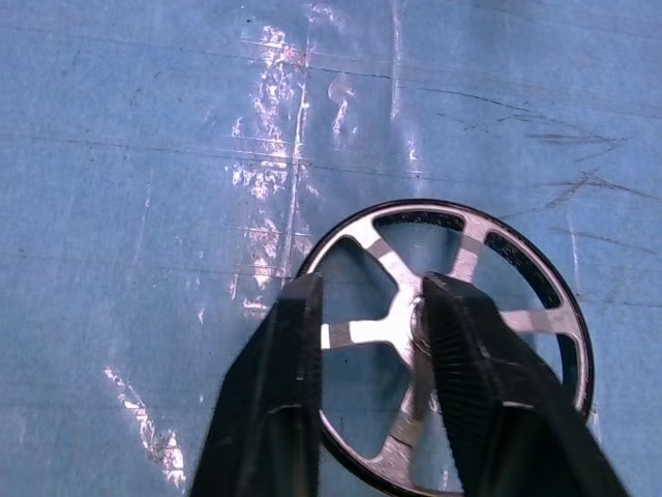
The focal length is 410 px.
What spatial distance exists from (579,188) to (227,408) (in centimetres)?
14.8

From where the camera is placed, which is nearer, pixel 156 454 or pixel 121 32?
pixel 156 454

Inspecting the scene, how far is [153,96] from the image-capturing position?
0.131 metres

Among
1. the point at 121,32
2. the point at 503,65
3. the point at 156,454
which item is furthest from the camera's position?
the point at 503,65

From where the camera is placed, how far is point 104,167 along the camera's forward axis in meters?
0.125

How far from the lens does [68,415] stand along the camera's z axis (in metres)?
0.110

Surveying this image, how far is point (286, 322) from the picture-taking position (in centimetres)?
7.4

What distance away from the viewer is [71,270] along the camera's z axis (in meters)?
0.117

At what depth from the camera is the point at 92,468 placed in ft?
0.355

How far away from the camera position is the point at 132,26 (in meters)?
0.135

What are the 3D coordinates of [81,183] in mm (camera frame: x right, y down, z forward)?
(-75, -20, 123)

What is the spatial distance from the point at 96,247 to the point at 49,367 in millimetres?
35

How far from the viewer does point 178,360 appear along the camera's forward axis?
117mm

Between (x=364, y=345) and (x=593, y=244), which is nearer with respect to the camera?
(x=364, y=345)

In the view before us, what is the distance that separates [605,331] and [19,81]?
0.691 feet

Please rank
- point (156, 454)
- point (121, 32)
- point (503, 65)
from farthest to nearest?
point (503, 65) > point (121, 32) > point (156, 454)

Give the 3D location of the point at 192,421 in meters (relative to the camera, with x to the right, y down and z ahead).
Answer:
(-0.038, 0.049, 0.114)

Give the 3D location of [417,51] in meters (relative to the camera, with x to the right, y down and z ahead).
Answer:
(0.034, -0.074, 0.150)

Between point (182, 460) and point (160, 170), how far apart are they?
0.086m

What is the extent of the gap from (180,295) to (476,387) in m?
0.087

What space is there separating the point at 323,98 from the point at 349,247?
5.4cm

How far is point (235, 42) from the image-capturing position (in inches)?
5.49

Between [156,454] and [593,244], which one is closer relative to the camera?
[156,454]
